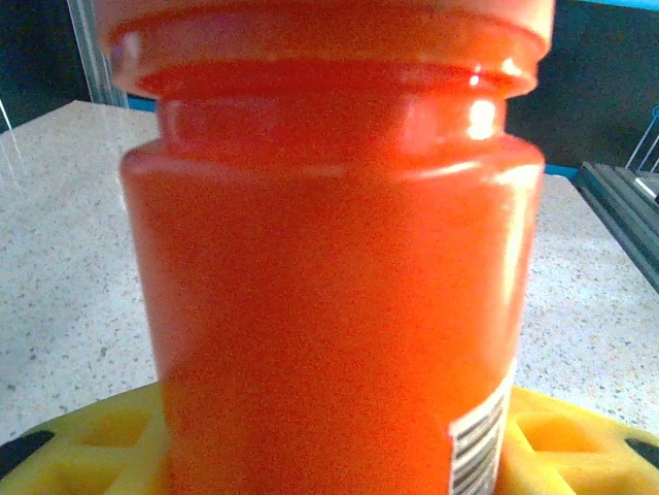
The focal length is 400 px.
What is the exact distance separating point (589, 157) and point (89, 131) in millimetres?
685

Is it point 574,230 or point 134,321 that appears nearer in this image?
point 134,321

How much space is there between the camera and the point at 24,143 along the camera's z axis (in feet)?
1.485

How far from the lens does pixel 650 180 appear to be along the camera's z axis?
0.556m

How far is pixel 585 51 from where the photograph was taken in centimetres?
50.7

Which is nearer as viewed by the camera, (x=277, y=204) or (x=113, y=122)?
(x=277, y=204)

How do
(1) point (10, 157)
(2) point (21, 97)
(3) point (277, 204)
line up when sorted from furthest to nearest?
(2) point (21, 97), (1) point (10, 157), (3) point (277, 204)

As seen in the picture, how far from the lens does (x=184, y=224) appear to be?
0.153ft

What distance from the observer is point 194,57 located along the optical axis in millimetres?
44

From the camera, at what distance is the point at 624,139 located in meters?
0.560

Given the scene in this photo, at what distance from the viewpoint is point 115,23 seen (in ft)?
0.151

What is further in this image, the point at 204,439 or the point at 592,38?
the point at 592,38

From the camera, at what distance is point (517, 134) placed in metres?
0.576

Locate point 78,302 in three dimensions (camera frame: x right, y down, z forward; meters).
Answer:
(-0.173, 0.039, 0.275)

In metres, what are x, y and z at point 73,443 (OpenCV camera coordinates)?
(-0.039, 0.030, 0.060)

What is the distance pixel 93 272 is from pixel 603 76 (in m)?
0.631

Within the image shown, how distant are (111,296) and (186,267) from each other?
275 millimetres

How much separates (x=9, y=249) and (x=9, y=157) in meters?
0.177

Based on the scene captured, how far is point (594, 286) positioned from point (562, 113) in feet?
1.016

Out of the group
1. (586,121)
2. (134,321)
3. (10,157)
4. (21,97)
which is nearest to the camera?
(134,321)

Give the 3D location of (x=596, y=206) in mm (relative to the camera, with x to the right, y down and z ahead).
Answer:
(346, -52, 514)

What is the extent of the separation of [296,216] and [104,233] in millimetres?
351

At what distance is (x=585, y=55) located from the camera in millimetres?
510
